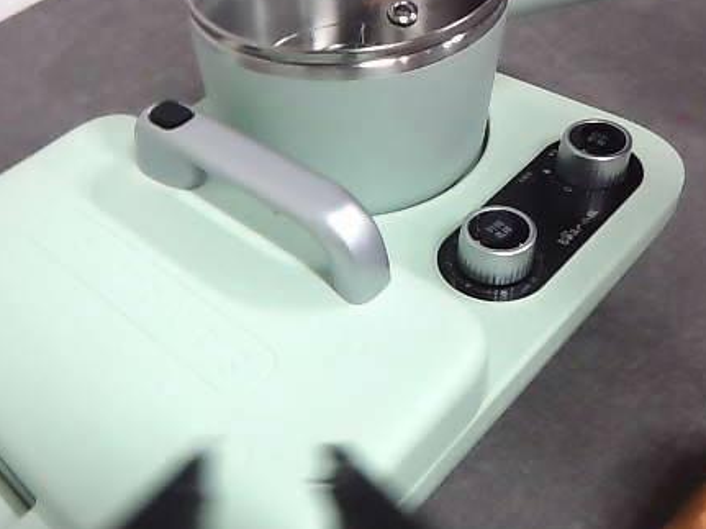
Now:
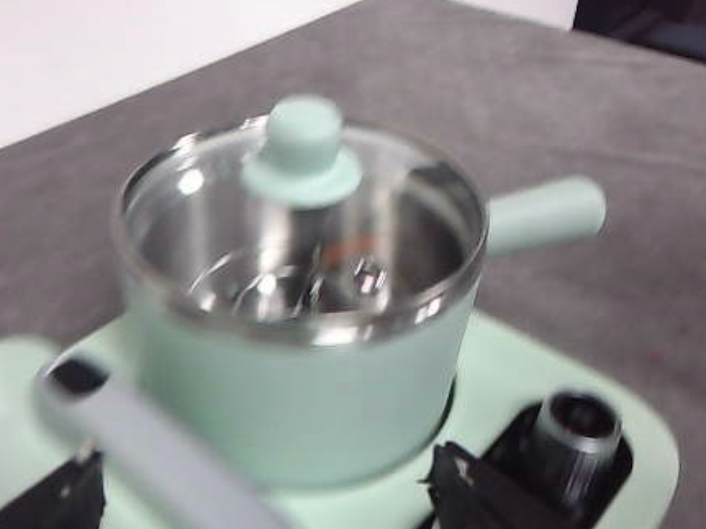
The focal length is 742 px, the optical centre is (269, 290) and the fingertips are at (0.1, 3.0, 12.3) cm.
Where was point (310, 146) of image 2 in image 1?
out of view
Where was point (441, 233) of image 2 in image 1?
out of view
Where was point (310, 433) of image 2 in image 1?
[365, 156]
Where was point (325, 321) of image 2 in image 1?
[370, 51]
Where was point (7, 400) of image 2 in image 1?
[115, 152]
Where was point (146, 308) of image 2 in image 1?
[222, 69]
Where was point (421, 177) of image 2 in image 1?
out of view
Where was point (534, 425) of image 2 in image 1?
[557, 154]
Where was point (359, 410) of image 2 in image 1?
[404, 134]
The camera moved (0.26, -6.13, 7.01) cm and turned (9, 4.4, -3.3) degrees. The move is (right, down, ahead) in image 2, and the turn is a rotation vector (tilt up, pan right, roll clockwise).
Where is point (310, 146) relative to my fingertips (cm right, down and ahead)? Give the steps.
In image 1: out of view, so can't triangulate
Depth by eye ~ 29.3 cm
Right of the camera = (x - centre x) * depth / focal length = (310 - 269) * 29.3 / 742 = 1.6 cm
Down from the camera = (y - centre y) * depth / focal length = (146 - 290) * 29.3 / 742 = -5.7 cm
From the fingertips = (right, down, depth) - fingertips = (1.6, -5.7, 29.3) - (0.1, 3.0, 12.3) = (1.5, -8.7, 17.0) cm
Between the fingers? no
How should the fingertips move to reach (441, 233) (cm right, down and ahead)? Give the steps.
In image 1: out of view, so can't triangulate
Depth by eye ~ 34.6 cm
Right of the camera = (x - centre x) * depth / focal length = (441 - 269) * 34.6 / 742 = 8.0 cm
Down from the camera = (y - centre y) * depth / focal length = (233 - 290) * 34.6 / 742 = -2.7 cm
From the fingertips = (right, down, depth) - fingertips = (8.0, -2.7, 34.6) - (0.1, 3.0, 12.3) = (7.9, -5.7, 22.3) cm
Between the fingers? no
